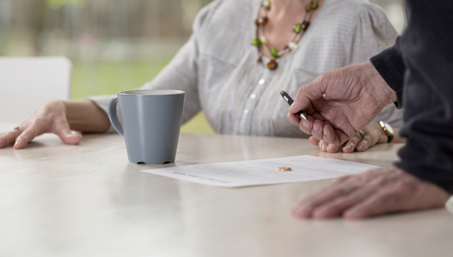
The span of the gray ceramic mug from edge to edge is 3.7 inches.
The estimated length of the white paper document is 12.1 inches.
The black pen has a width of 0.4 inches.
